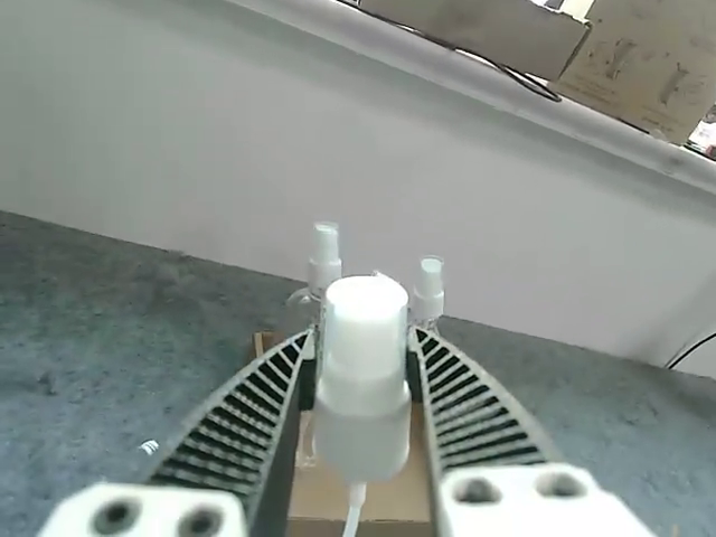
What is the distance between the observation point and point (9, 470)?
270mm

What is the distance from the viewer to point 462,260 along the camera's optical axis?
56.2 centimetres

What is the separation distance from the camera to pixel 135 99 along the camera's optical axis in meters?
0.434

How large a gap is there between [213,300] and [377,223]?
0.598ft

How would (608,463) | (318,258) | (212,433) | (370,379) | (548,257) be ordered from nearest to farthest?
1. (212,433)
2. (370,379)
3. (318,258)
4. (608,463)
5. (548,257)

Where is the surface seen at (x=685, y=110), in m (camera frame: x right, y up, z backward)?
(0.314, 0.153, -0.486)

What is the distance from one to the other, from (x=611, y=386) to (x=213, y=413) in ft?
1.941

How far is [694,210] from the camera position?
1.879 ft

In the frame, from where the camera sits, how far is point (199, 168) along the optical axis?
0.471 metres

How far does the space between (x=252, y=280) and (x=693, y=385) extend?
58.5 centimetres

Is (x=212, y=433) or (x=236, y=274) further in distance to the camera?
(x=236, y=274)

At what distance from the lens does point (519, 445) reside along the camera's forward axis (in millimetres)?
87

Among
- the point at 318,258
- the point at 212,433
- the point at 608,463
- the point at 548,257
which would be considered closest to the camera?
the point at 212,433

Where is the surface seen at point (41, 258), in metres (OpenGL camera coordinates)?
(-0.268, 0.009, -0.429)

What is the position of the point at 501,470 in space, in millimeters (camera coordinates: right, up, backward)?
(22, -31, -79)

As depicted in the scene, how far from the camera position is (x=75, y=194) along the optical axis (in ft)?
1.529

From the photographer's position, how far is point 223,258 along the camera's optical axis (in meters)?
0.520

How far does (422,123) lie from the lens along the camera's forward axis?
47.8cm

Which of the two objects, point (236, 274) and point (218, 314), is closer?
point (218, 314)

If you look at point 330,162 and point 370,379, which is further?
point 330,162

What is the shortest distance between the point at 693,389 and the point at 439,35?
1.858ft

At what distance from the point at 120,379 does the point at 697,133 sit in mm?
596

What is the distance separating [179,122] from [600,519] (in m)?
0.455
